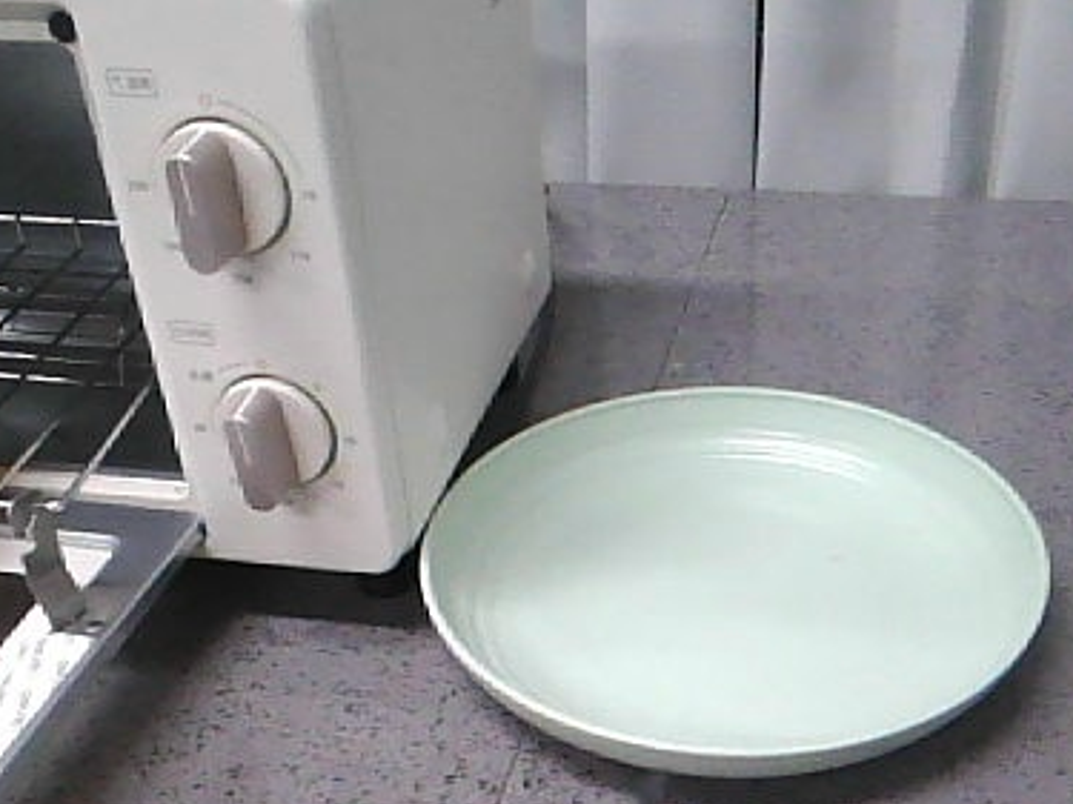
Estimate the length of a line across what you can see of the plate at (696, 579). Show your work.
Real span ≈ 19.0 cm
Edge pixels: (422, 582), (1048, 582)
Span in pixels = 1048 - 422 = 626 px
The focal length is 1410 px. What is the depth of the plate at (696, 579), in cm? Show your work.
Depth = focal length * real span / span in pixels = 1410 * 19.0 / 626 = 42.8 cm
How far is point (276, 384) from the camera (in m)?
0.402
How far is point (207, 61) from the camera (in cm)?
35.0
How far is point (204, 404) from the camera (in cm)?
41.4
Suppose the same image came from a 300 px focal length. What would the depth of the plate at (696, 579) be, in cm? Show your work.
Depth = focal length * real span / span in pixels = 300 * 19.0 / 626 = 9.1 cm
